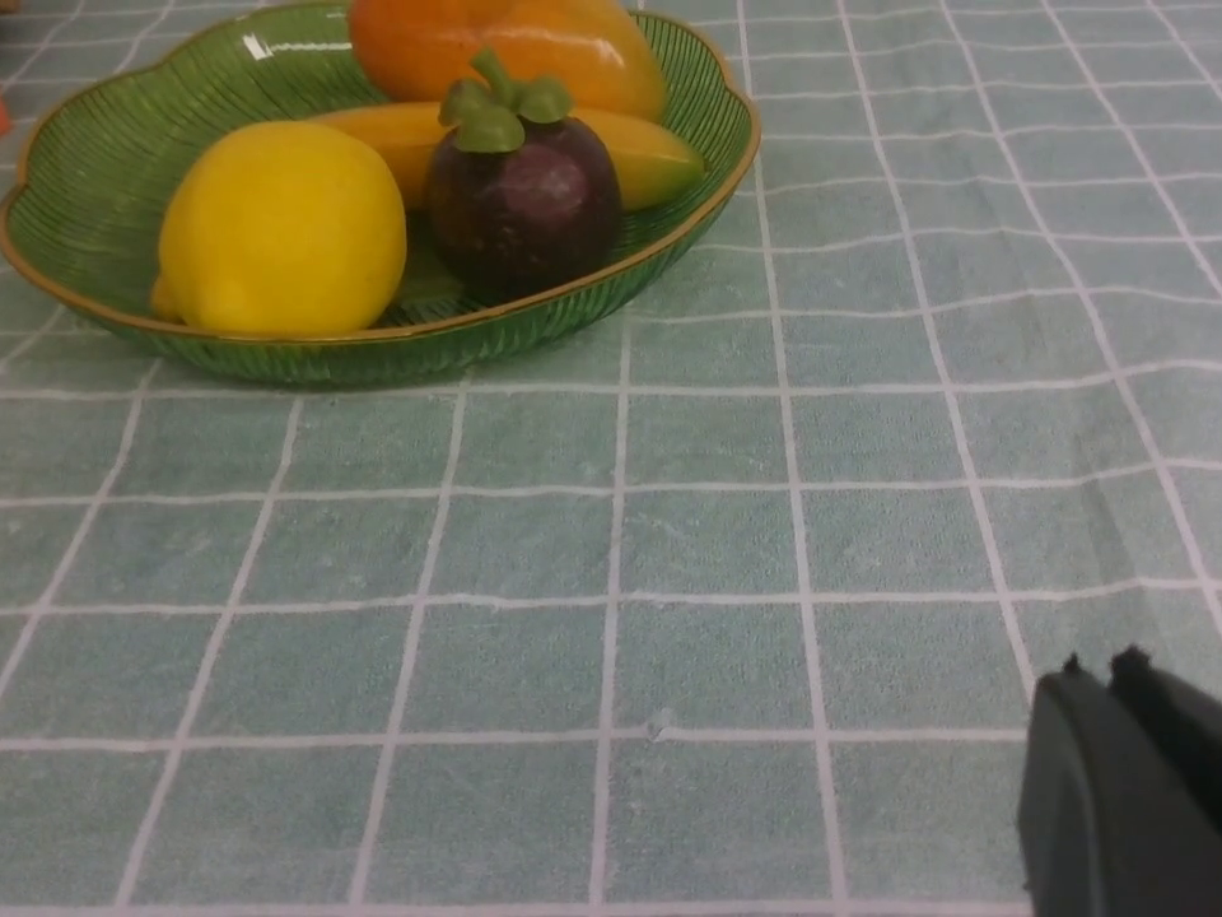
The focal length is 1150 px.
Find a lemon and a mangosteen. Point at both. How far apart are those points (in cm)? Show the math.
Lemon: pixel (287, 231), depth ≈ 32.0 cm
Mangosteen: pixel (523, 199), depth ≈ 33.9 cm
Gap across the image ≈ 6.5 cm
Depth gap = 33.9 − 32.0 = 1.9 cm
Total distance = √(gap across the image² + depth gap²) = √(6.5² + 1.9²) = 6.8 cm
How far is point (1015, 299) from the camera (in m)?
0.37
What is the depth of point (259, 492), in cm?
32.1
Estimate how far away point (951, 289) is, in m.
0.38
